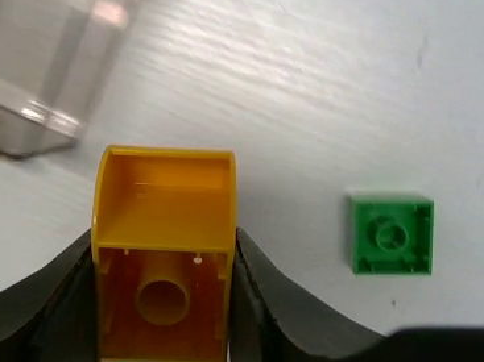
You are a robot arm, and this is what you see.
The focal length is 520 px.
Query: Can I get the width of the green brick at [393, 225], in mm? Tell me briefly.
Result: roughly 31 mm
